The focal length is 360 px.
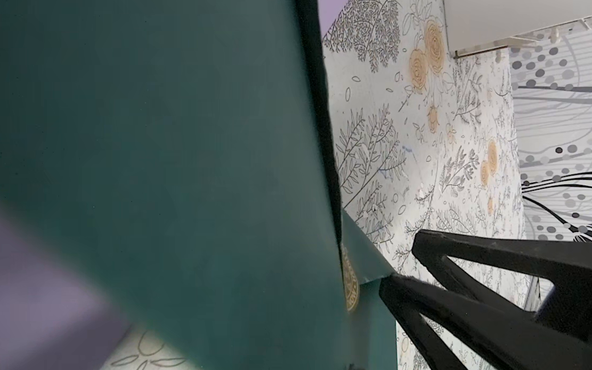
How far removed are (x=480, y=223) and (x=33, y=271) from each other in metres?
0.386

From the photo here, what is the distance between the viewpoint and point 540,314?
0.461 feet

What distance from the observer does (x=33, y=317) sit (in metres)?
0.095

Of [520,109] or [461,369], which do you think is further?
[520,109]

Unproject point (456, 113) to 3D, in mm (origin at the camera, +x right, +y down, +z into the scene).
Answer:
(149, -61, 315)

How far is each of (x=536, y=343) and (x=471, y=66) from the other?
1.033 ft

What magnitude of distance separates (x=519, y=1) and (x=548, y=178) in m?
0.394

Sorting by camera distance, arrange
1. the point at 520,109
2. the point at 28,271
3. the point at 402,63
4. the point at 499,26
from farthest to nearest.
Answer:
1. the point at 520,109
2. the point at 499,26
3. the point at 402,63
4. the point at 28,271

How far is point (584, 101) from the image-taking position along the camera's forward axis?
19.17 inches

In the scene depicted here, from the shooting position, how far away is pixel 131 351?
11.1cm

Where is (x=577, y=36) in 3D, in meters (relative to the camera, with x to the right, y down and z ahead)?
(0.406, -0.200, 0.469)

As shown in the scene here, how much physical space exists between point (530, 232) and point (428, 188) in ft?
1.503

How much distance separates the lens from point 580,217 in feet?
1.761

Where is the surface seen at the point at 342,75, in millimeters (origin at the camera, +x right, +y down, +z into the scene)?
(26, -53, 187)

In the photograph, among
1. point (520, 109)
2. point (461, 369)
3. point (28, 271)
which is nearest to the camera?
point (28, 271)

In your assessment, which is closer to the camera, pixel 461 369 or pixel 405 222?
pixel 461 369

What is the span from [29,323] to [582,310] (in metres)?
0.178

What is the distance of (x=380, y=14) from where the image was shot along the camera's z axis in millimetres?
216

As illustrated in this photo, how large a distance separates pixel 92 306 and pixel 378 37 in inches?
7.50

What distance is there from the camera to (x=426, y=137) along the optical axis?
26.5 centimetres

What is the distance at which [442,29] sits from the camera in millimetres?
292

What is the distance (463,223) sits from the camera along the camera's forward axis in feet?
1.095

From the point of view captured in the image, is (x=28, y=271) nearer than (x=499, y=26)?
Yes
